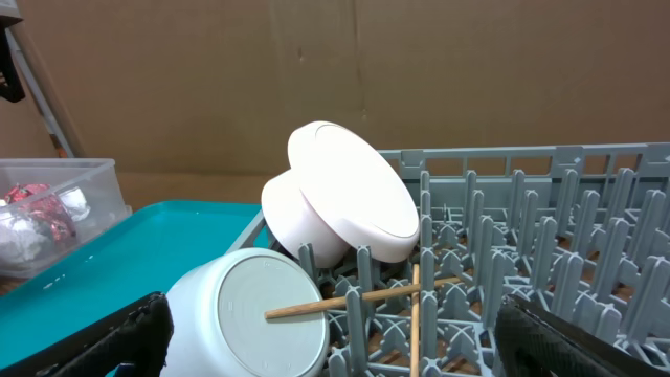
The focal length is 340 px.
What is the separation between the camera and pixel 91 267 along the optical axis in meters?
0.467

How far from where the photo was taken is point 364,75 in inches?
22.51

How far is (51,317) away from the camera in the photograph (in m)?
0.381

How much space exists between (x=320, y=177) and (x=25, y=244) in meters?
0.432

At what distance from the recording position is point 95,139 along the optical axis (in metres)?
0.875

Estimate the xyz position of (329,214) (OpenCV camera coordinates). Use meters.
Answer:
(-0.002, 0.024, 0.301)

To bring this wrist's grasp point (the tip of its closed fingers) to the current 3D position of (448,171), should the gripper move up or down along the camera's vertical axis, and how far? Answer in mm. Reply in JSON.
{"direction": "up", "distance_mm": 58}

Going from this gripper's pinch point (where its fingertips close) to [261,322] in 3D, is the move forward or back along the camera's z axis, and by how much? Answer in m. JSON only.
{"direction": "forward", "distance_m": 0.114}

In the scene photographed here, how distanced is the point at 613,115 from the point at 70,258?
79.6 cm

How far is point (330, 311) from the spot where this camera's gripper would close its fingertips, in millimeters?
222

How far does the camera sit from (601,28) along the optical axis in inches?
17.55

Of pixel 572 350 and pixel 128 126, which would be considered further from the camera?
pixel 128 126

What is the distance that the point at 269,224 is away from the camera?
0.332m

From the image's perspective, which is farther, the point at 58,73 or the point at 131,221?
the point at 58,73

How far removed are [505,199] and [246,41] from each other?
0.499m

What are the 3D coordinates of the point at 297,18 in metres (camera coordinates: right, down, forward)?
(-0.057, -0.280, 0.562)

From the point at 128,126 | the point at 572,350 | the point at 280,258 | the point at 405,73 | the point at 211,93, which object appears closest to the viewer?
the point at 572,350

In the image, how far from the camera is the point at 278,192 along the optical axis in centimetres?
33.8

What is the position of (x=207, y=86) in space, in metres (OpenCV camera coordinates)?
(-0.248, -0.201, 0.677)

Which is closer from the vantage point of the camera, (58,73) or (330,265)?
(330,265)

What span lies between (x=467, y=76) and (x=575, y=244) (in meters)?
0.286

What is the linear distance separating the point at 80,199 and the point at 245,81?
337 millimetres

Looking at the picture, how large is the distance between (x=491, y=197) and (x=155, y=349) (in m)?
0.448

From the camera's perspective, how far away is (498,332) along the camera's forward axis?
0.094 meters

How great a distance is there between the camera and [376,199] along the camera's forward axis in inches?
13.86

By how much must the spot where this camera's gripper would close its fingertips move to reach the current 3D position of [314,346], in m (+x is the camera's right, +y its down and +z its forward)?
(-0.011, 0.071, 0.130)

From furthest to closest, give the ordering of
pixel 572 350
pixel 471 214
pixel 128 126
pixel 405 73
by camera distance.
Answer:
pixel 128 126, pixel 405 73, pixel 471 214, pixel 572 350
